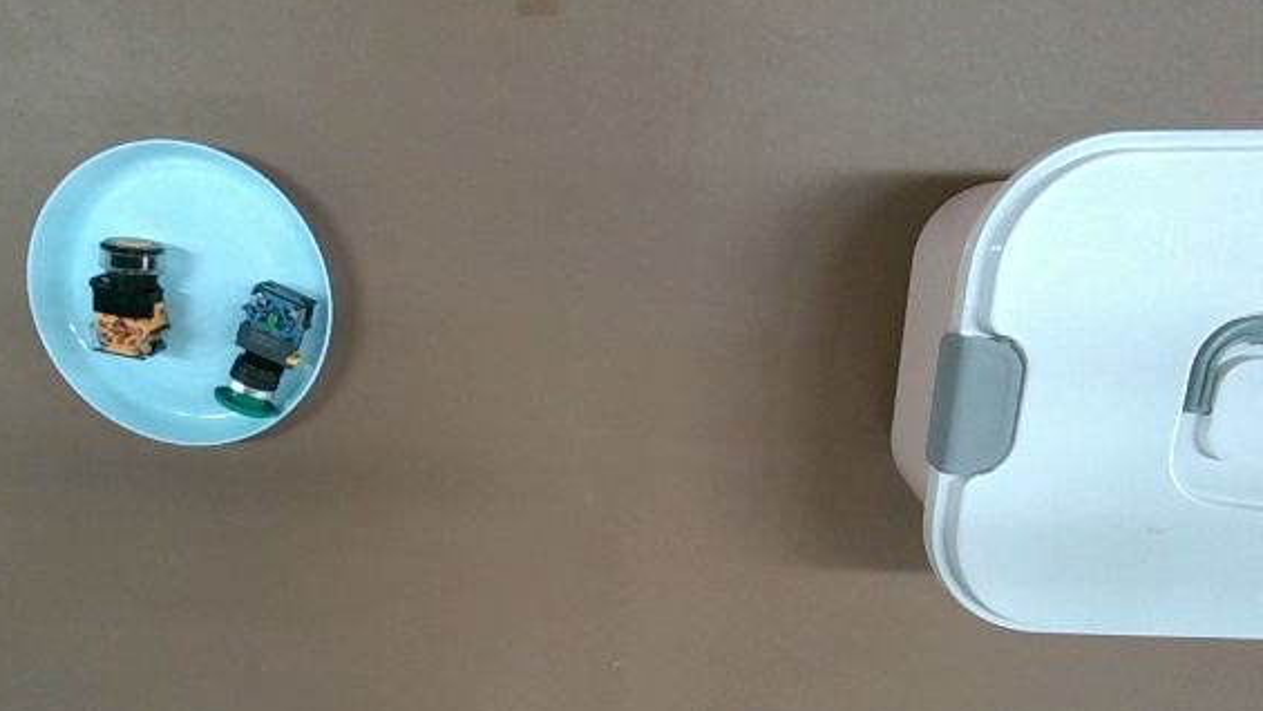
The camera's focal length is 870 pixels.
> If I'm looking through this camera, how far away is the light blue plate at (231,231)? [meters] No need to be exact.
About 0.52 m.
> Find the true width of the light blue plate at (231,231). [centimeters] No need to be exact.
The light blue plate at (231,231): about 19 cm.
